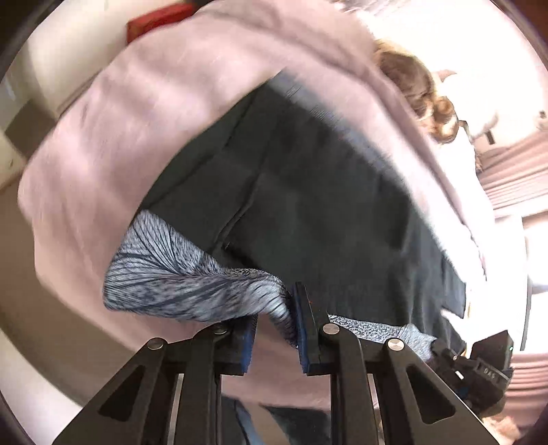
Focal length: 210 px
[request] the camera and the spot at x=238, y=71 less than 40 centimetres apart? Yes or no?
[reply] yes
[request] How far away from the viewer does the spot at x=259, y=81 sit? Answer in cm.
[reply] about 25 centimetres
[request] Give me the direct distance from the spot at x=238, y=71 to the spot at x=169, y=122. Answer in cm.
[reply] about 14 centimetres
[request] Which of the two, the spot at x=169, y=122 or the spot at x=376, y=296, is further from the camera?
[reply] the spot at x=376, y=296
